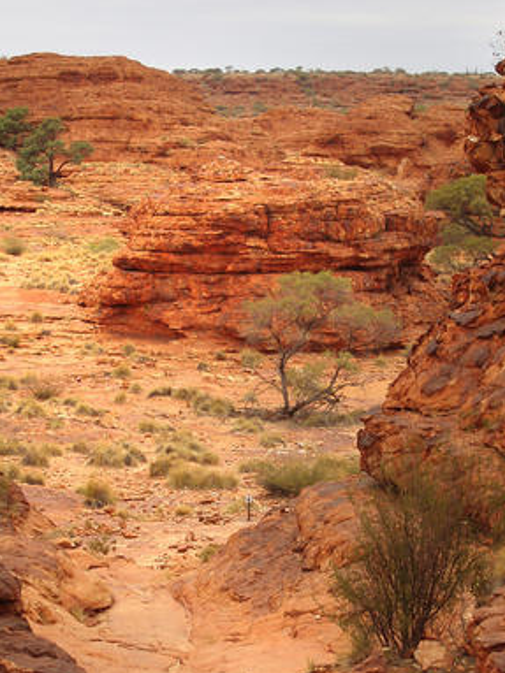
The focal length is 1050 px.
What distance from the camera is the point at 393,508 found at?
10.1 meters

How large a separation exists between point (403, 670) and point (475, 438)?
3.34 m

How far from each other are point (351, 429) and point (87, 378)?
23.3 feet

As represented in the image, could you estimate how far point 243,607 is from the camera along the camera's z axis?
1141 centimetres

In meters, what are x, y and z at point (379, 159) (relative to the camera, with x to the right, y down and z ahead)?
(6.42, -9.01, 54.46)

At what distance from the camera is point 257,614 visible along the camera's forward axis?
36.4ft

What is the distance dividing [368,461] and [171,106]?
49.8 meters

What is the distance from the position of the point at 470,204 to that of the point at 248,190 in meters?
10.7

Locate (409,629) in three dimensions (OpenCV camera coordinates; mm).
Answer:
(1354, 2540, 9027)

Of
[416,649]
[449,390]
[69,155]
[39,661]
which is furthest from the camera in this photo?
[69,155]

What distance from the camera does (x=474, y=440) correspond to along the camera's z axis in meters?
11.2

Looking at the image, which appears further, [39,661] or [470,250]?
[470,250]

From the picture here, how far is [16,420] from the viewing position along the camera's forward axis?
2215 cm

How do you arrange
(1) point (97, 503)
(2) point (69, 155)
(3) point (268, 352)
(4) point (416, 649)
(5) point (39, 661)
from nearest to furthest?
(5) point (39, 661) → (4) point (416, 649) → (1) point (97, 503) → (3) point (268, 352) → (2) point (69, 155)

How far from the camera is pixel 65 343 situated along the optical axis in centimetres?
2962

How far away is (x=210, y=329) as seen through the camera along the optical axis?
31.3 meters

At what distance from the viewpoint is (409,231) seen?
3408 centimetres

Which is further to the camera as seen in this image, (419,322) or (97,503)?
(419,322)

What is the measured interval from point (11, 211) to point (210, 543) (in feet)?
111

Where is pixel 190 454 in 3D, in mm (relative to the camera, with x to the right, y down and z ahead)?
(-1210, 2315, 20524)

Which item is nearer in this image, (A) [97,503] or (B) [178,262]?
(A) [97,503]

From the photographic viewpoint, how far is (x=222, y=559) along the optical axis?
12997mm

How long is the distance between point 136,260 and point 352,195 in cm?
719
